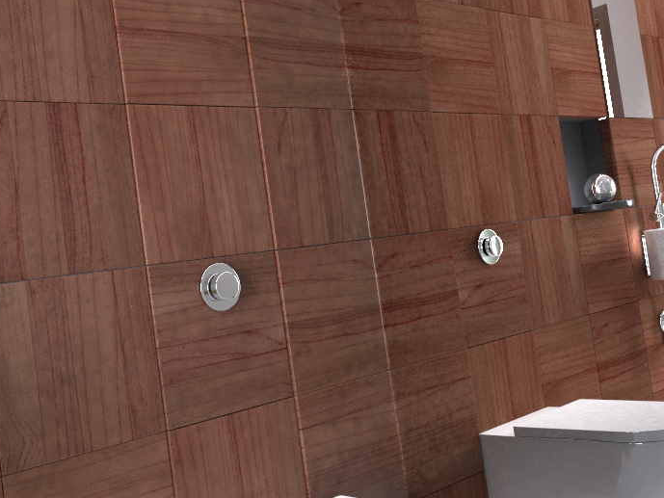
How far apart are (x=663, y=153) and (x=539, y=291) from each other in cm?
38

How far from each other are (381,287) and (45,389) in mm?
841

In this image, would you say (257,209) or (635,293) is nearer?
(635,293)

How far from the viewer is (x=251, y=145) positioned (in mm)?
1851

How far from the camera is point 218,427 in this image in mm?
1722

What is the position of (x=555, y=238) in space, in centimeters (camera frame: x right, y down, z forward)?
(44, -2, 169)

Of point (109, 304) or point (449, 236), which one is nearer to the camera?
point (109, 304)

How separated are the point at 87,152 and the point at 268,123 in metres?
0.44

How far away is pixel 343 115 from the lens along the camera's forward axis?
80.3 inches

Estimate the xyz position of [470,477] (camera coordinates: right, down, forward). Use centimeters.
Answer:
(31, 50, 191)

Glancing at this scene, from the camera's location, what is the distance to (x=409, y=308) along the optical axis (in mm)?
1993

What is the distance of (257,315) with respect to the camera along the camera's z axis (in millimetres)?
1817

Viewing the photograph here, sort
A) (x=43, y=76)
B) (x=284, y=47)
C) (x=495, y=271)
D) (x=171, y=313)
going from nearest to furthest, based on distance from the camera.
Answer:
(x=43, y=76) → (x=171, y=313) → (x=495, y=271) → (x=284, y=47)

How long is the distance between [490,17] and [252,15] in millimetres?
522

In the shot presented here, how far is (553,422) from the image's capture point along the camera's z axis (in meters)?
1.73

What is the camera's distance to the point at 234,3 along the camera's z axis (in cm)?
186

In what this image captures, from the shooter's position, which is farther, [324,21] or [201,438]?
[324,21]

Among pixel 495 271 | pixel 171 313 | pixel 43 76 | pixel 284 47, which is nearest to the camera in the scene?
pixel 43 76

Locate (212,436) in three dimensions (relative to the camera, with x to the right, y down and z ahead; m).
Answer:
(-0.24, 0.37, 1.71)

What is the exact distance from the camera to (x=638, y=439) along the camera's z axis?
5.25 ft

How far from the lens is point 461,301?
1.88 meters

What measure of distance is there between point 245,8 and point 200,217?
1.61 feet

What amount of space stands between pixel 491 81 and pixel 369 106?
1.18ft
